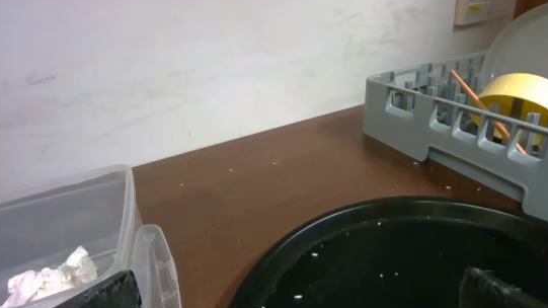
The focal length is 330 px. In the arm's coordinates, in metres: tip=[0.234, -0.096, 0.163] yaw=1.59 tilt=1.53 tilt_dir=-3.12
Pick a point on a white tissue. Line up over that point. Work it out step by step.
White tissue: at (33, 286)
Where the gripper would land: below the image
Error right in the image ≈ -0.247 m
Error up in the image ≈ 0.137 m
Image right, in the arm's axes = (cos(yaw), sin(yaw)) = (cos(1.59), sin(1.59)) = (-0.019, 1.000)
Image up, in the arm's axes = (-sin(yaw), cos(yaw)) = (-1.000, -0.019)
Move = error right × image right + error up × image up = -0.247 × (-0.019, 1.000) + 0.137 × (-1.000, -0.019) = (-0.132, -0.250) m
Goal = tip + move = (0.234, -0.096) + (-0.132, -0.250) = (0.102, -0.346) m
Length of the move = √((-0.132)² + (-0.250)²) = 0.283 m
Lined up to begin with (within 0.02 m)? 0.283 ≥ 0.02, so no
